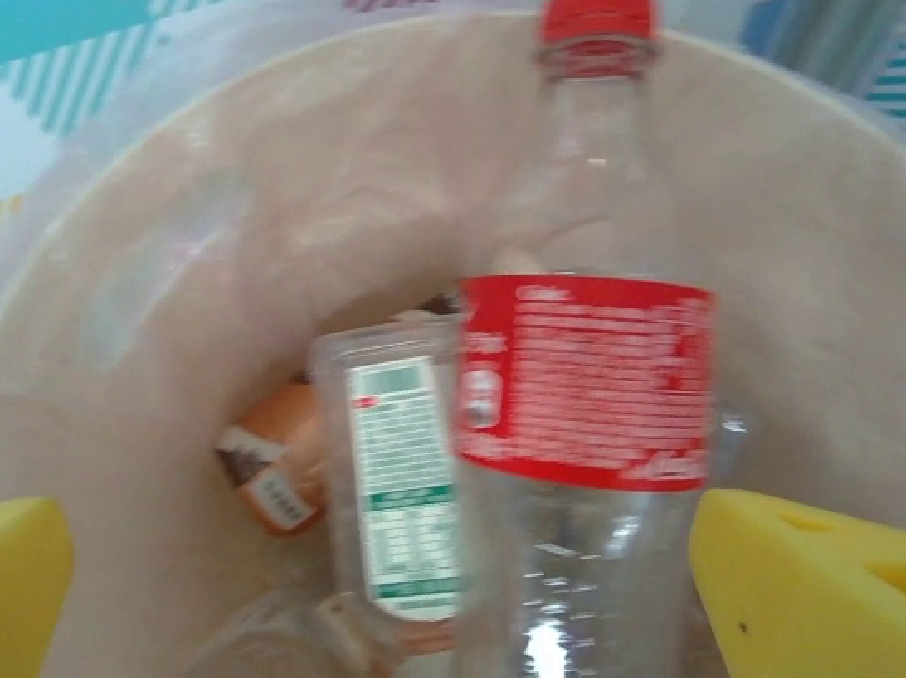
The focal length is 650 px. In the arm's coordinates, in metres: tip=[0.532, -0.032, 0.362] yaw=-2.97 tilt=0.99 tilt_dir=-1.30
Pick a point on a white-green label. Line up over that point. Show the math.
White-green label: pixel (405, 494)
Spot straight below the gripper: (436, 593)
Offset right in the picture: about -0.008 m
Offset up in the picture: about 0.027 m
Picture right, in the arm's axes = (cos(yaw), sin(yaw)) = (cos(-2.97), sin(-2.97)) = (-0.985, -0.171)
Picture up, in the arm's axes = (-sin(yaw), cos(yaw)) = (0.171, -0.985)
Move = offset right * picture right + offset up * picture up = -0.008 * (-0.985, -0.171) + 0.027 * (0.171, -0.985) = (0.012, -0.025) m
New position = tip + move = (0.532, -0.032) + (0.012, -0.025) = (0.544, -0.057) m
Length of the move = sqrt(0.012^2 + (-0.025)^2) = 0.028 m
Lined up before moving (within 0.02 m)? 0.028 >= 0.02, so no
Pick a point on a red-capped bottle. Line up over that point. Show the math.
Red-capped bottle: pixel (583, 421)
Spot straight below the gripper: (436, 593)
Offset right in the picture: about 0.038 m
Offset up in the picture: about 0.028 m
Picture right, in the arm's axes = (cos(yaw), sin(yaw)) = (cos(-2.97), sin(-2.97)) = (-0.985, -0.171)
Picture up, in the arm's axes = (-sin(yaw), cos(yaw)) = (0.171, -0.985)
Move = offset right * picture right + offset up * picture up = 0.038 * (-0.985, -0.171) + 0.028 * (0.171, -0.985) = (-0.033, -0.034) m
New position = tip + move = (0.532, -0.032) + (-0.033, -0.034) = (0.499, -0.066) m
Length of the move = sqrt((-0.033)^2 + (-0.034)^2) = 0.047 m
Lined up before moving (within 0.02 m)? 0.047 >= 0.02, so no
